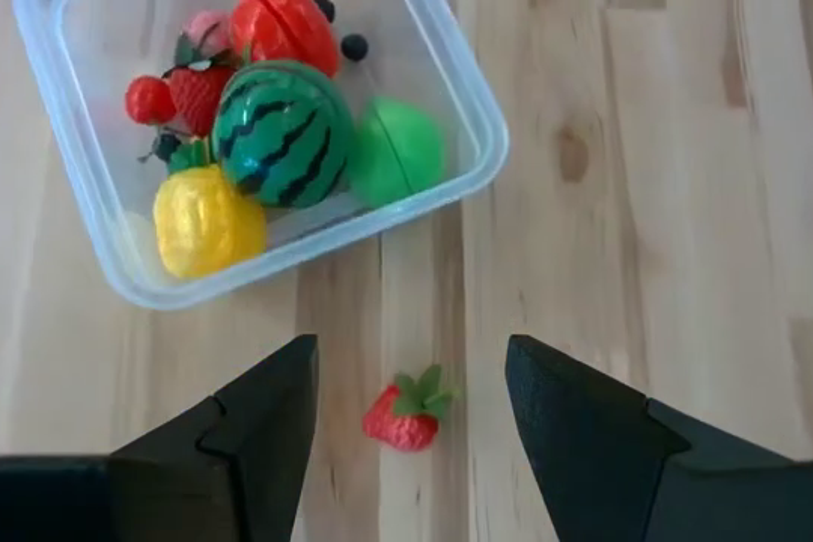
Q1. Depth reading at the red toy strawberry located at 399,422 (centimetres)? Reply in plain English.
A1. Relative to the camera, the red toy strawberry located at 399,422 sits at a depth of 22.8 cm.

Q2. Work out how far the striped green watermelon is from the camera's viewpoint. Measure in centimetres. Reply in plain English.
A2. From where the picture was taken, the striped green watermelon is about 20.4 cm away.

Q3. the red toy strawberry located at 399,422 how wide
Measure in centimetres. Reply in plain English.
A3. Side to side, the width of the red toy strawberry located at 399,422 is about 3.0 cm.

Q4. Before I do anything, I need to know how wide the striped green watermelon is. Measure in centimetres. Reply in plain English.
A4. The width of the striped green watermelon is 5.8 cm.

Q5. If you stretched a string from the striped green watermelon located at 282,140 straight to the red toy strawberry located at 399,422, how long would it be (centimetres)? Reply in plain English.
A5. The straight-line distance between the striped green watermelon located at 282,140 and the red toy strawberry located at 399,422 is 13.7 cm.

